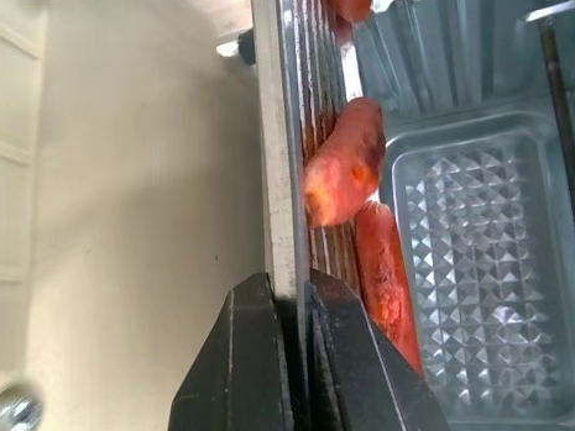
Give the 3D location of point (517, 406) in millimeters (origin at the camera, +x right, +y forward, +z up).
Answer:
(158, 337, -132)

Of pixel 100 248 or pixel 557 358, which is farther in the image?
pixel 557 358

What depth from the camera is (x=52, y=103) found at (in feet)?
0.574

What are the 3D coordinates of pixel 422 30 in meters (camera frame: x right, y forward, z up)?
(0.078, 0.295, 0.108)

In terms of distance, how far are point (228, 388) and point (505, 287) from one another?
1.098 ft

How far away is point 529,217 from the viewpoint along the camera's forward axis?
35.3cm

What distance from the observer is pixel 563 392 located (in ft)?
1.063

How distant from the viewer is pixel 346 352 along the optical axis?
6.5 cm

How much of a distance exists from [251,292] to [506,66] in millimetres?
307

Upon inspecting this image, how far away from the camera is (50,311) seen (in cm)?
15.1

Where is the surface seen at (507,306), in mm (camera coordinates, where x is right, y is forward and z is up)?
(154, 349, -65)

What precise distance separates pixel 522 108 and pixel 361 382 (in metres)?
0.352

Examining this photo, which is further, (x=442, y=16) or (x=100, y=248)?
(x=442, y=16)

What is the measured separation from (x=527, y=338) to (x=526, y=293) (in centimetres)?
3.1

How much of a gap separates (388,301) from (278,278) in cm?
9.4

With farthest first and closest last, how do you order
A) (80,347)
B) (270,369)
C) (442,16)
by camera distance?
(442,16), (80,347), (270,369)

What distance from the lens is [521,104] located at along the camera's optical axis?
14.21 inches

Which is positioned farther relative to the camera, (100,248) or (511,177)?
(511,177)

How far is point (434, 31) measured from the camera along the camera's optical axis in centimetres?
29.6

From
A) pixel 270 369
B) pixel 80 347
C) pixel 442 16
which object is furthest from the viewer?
pixel 442 16

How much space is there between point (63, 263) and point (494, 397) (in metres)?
0.308

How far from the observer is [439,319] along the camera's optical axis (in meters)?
0.364

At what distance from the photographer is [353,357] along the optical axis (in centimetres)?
6.5
